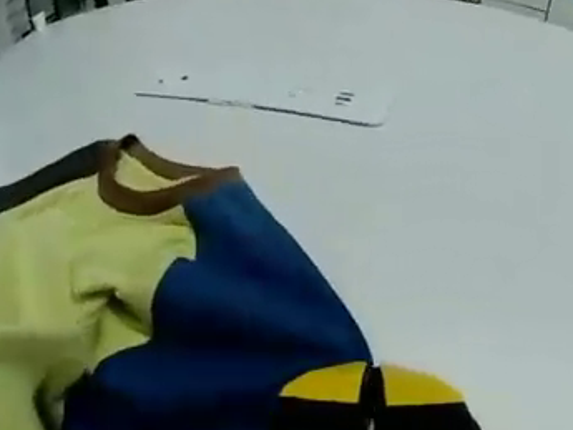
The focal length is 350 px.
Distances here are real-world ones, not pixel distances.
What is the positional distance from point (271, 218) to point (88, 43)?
2.445 ft

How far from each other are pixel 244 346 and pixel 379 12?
1.979 ft

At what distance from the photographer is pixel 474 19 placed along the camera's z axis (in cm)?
52.1

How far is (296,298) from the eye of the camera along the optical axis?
0.524 ft

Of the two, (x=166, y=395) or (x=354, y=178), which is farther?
(x=354, y=178)

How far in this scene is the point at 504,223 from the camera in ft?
0.64

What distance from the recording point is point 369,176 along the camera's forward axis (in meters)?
0.24

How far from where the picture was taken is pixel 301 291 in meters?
0.16

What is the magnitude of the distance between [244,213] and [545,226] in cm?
19.6

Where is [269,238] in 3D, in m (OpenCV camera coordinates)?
(-0.009, 0.013, 0.189)

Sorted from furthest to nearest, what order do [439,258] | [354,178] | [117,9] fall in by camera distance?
[117,9] → [354,178] → [439,258]

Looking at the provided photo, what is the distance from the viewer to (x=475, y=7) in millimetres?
587

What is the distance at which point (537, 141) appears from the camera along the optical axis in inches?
9.79

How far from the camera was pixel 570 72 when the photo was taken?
0.36 m

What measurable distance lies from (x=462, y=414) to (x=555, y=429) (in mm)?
97

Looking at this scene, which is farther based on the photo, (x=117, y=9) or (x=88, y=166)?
(x=117, y=9)

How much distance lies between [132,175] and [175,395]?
177 millimetres

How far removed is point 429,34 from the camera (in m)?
0.45

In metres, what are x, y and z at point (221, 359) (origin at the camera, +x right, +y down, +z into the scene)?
(-0.030, 0.062, 0.141)

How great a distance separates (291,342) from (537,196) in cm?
20.0

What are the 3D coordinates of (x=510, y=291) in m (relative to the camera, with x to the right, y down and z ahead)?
(0.121, 0.045, 0.161)

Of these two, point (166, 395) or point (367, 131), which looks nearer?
point (166, 395)

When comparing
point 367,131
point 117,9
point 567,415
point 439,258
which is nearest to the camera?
point 567,415
